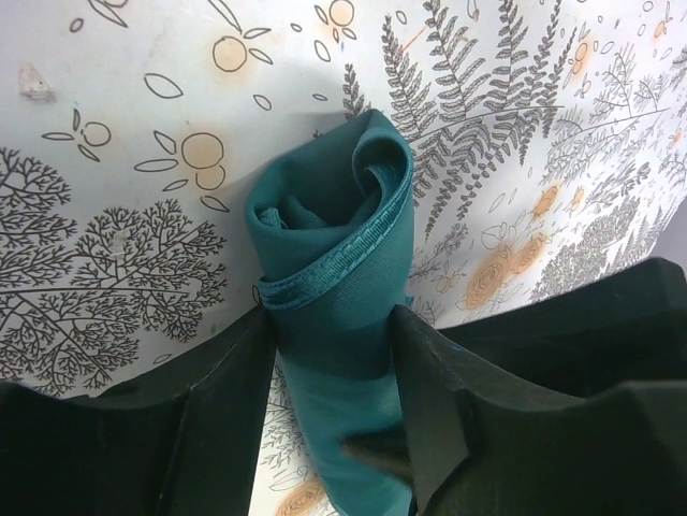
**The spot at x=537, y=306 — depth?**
About 163 mm.

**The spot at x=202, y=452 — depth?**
About 72 mm.

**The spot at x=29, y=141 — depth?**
About 84 mm.

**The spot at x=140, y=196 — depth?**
About 103 mm.

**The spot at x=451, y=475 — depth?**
About 73 mm.

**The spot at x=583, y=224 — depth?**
About 307 mm.

